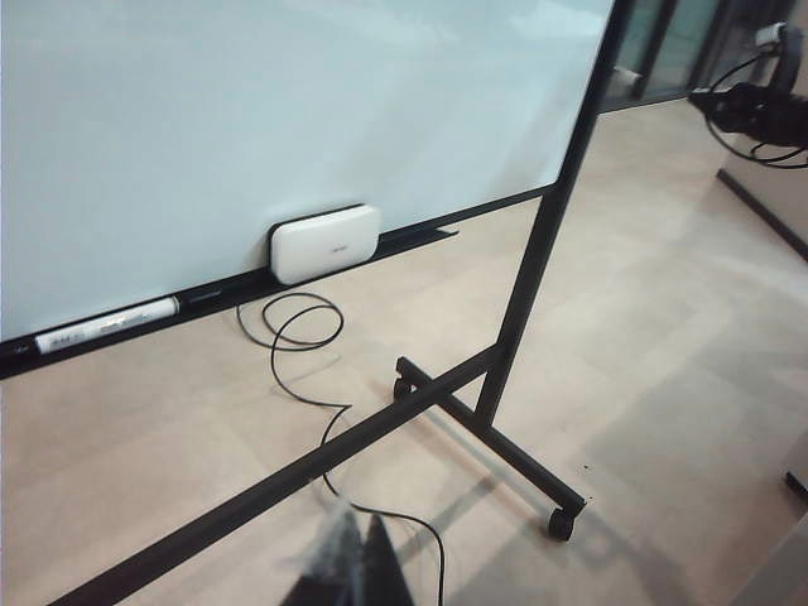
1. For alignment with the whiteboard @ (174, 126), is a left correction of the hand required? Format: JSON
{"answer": true}
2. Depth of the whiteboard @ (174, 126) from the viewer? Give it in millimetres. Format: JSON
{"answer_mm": 433}
